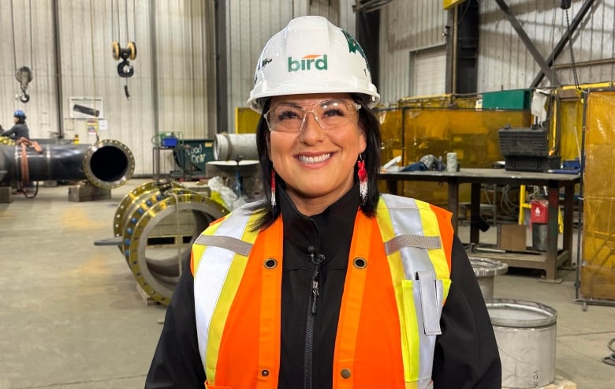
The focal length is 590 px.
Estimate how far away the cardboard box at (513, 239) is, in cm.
620.3
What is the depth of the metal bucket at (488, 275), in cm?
367.8
